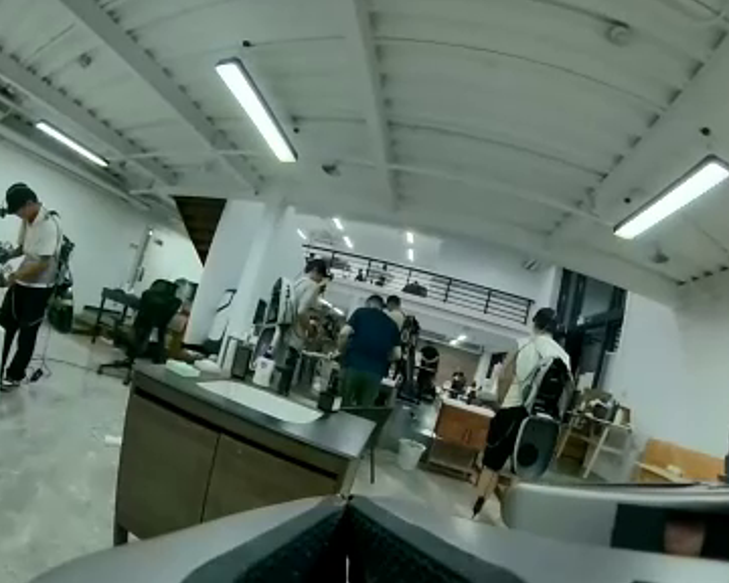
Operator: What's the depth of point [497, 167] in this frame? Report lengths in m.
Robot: 2.63 metres
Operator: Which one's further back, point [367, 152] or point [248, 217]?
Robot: point [248, 217]
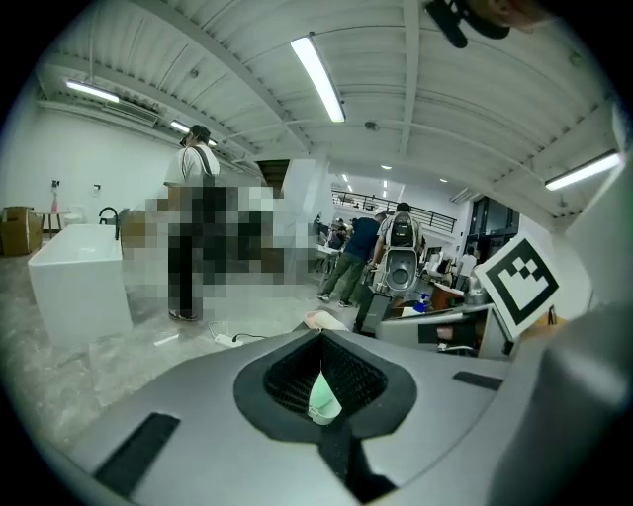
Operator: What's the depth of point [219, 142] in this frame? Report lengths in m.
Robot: 2.64 metres
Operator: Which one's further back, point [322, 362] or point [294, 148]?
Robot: point [294, 148]
